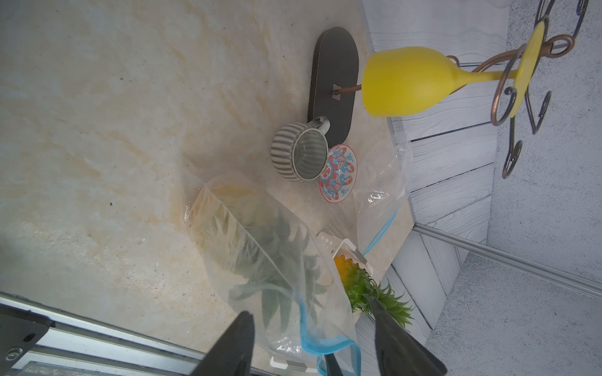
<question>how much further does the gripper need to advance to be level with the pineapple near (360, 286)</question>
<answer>Something like 294 millimetres.</answer>
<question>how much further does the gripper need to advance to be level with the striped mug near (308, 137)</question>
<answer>Something like 324 millimetres.</answer>
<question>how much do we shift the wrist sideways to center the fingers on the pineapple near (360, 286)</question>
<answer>Best guess: 123 millimetres right.</answer>
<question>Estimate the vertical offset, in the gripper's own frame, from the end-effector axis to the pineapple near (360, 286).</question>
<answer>It's 307 millimetres down in the gripper's frame.</answer>
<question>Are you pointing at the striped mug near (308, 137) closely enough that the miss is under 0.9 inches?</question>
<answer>yes</answer>
